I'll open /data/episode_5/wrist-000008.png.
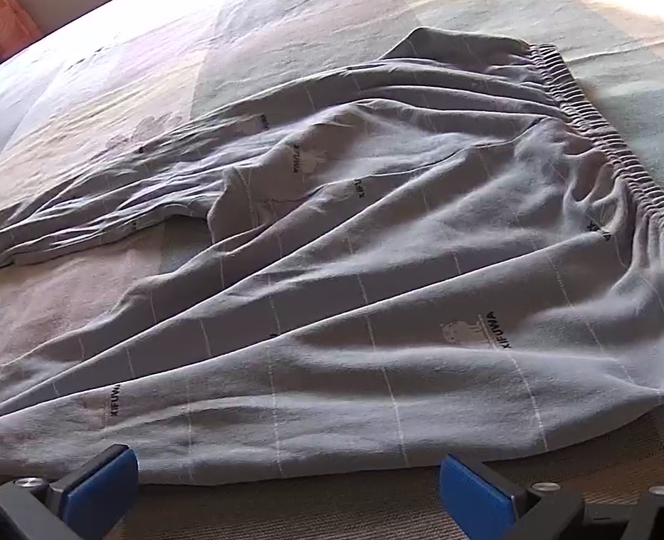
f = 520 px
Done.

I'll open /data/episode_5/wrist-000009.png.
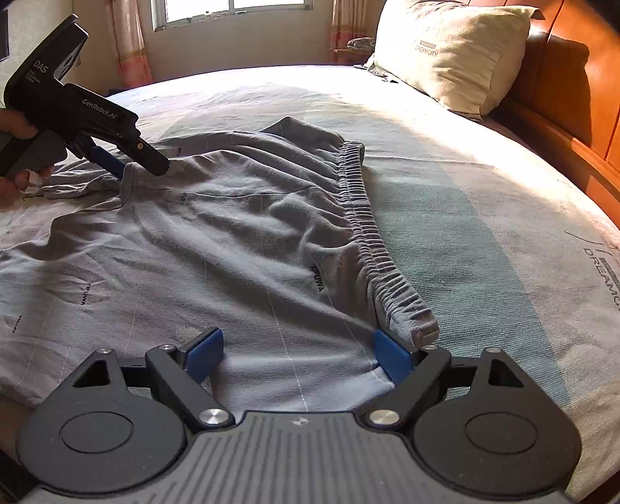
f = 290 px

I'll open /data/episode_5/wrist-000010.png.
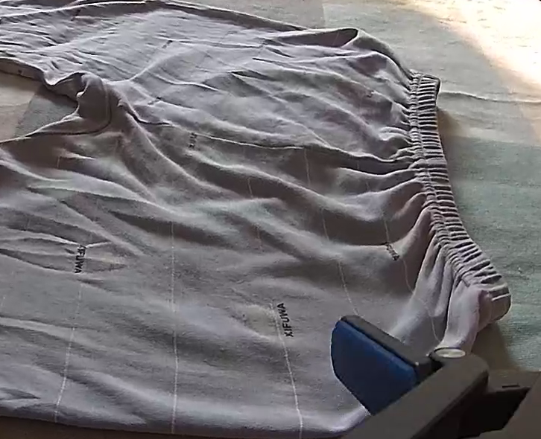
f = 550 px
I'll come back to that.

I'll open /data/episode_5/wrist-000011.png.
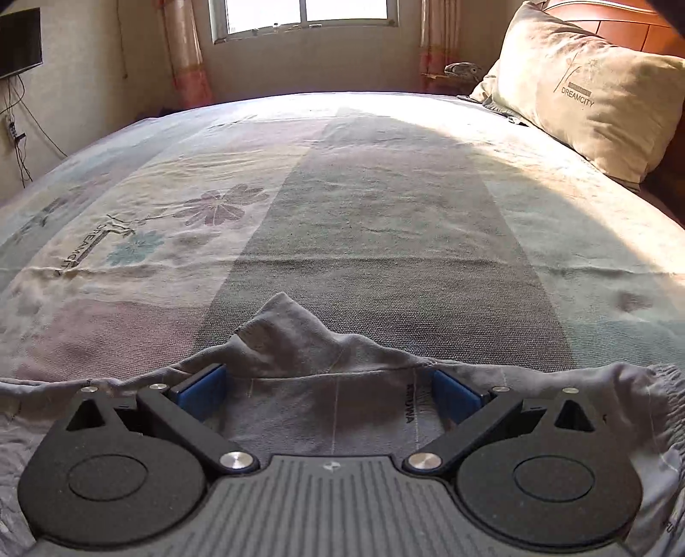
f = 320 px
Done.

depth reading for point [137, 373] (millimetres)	171
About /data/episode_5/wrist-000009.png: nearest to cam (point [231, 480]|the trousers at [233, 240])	point [231, 480]
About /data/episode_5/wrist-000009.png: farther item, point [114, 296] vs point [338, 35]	point [338, 35]
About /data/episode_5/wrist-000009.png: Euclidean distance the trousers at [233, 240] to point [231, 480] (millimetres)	185
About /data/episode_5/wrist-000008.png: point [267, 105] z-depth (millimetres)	426
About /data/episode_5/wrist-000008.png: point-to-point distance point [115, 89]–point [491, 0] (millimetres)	482
